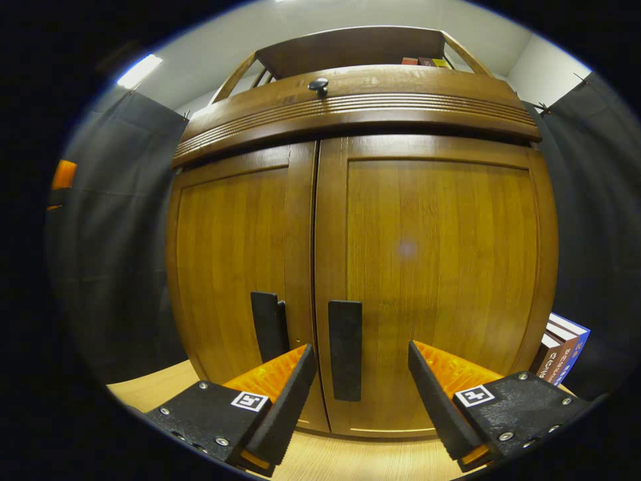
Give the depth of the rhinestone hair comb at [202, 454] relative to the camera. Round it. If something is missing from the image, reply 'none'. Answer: none
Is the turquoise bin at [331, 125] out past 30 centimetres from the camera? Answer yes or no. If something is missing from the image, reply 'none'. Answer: none
